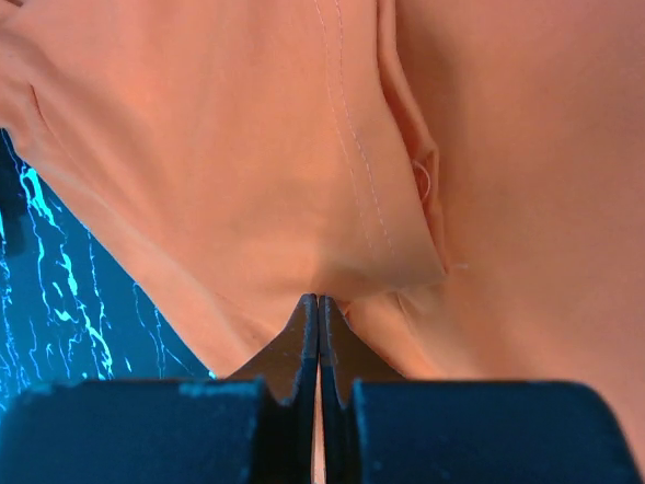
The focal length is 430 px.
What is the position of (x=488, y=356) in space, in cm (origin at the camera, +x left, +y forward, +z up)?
(-5.8, 14.8, -4.0)

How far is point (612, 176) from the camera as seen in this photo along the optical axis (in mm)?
117

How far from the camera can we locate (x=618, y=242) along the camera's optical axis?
122 mm

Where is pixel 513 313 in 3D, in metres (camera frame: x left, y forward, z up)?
(-0.063, 0.141, -0.024)

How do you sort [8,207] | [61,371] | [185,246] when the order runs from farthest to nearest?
1. [61,371]
2. [8,207]
3. [185,246]

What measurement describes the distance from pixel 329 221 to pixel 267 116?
42 mm

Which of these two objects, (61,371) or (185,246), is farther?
(61,371)

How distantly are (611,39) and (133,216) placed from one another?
0.594 ft

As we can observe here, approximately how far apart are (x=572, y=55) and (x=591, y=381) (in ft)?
0.33

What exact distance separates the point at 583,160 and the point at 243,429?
0.404 feet

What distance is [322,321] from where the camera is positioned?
117 millimetres

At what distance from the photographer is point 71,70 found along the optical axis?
0.617ft

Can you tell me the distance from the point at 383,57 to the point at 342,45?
14 millimetres

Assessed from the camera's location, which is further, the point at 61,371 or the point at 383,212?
the point at 61,371

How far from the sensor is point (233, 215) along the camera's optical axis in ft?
0.53

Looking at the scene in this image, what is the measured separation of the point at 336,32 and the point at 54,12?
14.1cm

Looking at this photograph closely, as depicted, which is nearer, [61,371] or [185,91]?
[185,91]

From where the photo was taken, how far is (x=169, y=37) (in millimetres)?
162

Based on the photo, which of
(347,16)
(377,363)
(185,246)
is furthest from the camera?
(185,246)

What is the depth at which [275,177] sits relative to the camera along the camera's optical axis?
5.91 inches

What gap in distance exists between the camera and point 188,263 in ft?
0.59

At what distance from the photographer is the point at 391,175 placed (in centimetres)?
12.4

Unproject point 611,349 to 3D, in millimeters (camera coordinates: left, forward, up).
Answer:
(-90, 131, -34)
